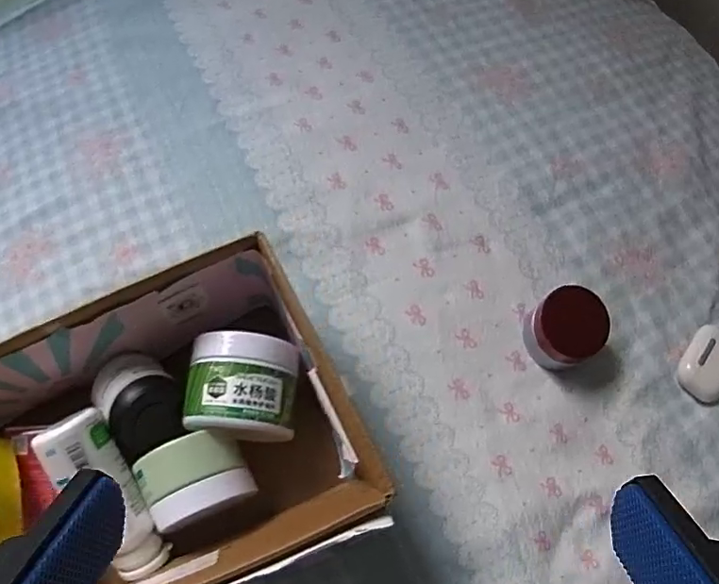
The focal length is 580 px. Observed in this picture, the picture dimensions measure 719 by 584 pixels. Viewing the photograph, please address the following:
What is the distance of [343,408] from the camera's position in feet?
0.959

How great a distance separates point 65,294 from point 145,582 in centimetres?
22.4

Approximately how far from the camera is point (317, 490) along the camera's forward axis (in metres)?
0.351

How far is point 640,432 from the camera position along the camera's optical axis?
0.373 meters

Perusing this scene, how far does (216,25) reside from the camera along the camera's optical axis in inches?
19.87

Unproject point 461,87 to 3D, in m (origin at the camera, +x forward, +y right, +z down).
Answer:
(0.481, 0.089, -0.179)

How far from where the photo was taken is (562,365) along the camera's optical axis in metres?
0.382

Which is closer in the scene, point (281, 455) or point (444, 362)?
point (281, 455)

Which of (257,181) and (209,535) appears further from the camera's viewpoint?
(257,181)

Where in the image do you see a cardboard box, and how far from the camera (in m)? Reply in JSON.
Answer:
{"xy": [333, 528], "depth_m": 0.266}

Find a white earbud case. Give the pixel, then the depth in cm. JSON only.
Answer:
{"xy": [708, 361], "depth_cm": 37.7}

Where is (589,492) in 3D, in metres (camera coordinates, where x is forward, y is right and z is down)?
(0.358, 0.157, 0.135)

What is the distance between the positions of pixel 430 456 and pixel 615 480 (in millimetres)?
133

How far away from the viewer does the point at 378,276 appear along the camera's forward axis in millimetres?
417

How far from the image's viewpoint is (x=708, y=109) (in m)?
0.485

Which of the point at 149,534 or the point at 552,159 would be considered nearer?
the point at 149,534

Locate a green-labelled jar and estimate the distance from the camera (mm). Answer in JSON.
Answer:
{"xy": [241, 385], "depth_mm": 319}

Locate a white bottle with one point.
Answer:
[88, 458]

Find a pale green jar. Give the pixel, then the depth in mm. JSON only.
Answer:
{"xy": [193, 481], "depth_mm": 301}

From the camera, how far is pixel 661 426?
1.225 feet

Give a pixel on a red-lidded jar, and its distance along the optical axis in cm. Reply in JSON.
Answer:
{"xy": [569, 324], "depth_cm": 36.9}

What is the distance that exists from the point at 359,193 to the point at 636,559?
0.372 m

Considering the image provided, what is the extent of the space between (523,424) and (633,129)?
0.288 m
